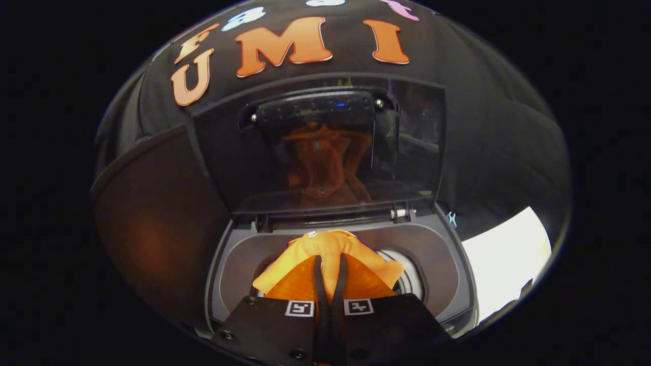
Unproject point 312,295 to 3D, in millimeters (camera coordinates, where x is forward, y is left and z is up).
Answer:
(73, 10, -72)

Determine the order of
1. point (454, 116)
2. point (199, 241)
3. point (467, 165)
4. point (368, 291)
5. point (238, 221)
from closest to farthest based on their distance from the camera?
point (368, 291) → point (199, 241) → point (238, 221) → point (454, 116) → point (467, 165)

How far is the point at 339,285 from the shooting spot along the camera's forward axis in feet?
0.27

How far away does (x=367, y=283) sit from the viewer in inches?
3.28

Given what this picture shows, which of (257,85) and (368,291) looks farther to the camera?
(257,85)

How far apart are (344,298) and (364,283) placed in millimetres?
21

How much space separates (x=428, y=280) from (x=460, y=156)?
846 millimetres

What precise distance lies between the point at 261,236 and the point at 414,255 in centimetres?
31.5

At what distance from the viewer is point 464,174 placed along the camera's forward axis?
0.77 metres

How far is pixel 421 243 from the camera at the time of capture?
10.47 inches

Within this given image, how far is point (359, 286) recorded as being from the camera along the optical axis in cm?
8.0

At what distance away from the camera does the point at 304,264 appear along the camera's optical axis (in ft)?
0.37

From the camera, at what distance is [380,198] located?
0.932 feet

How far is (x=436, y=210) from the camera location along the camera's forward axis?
10.48 inches

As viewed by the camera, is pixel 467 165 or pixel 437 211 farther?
pixel 467 165

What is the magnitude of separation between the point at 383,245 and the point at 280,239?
0.682 feet

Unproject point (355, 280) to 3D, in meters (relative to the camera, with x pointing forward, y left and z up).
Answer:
(0.089, -0.016, -0.071)
